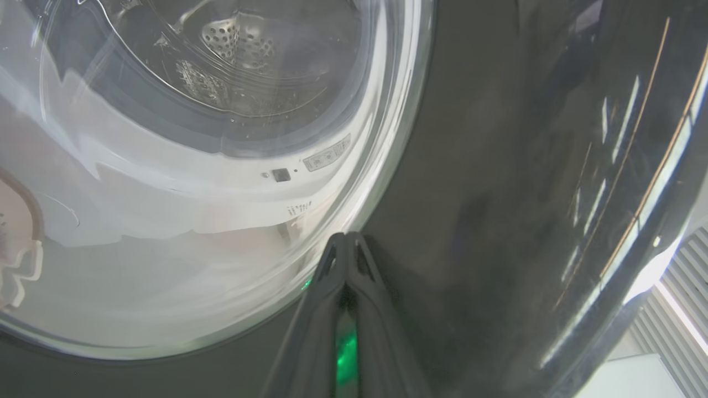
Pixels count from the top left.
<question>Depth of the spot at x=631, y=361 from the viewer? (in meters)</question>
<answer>The depth is 1.499 meters.</answer>
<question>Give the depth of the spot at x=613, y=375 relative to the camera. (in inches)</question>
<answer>Somewhere near 57.3 inches.</answer>
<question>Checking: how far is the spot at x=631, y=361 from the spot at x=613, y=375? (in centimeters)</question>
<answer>About 16.9 centimeters, straight-line.</answer>
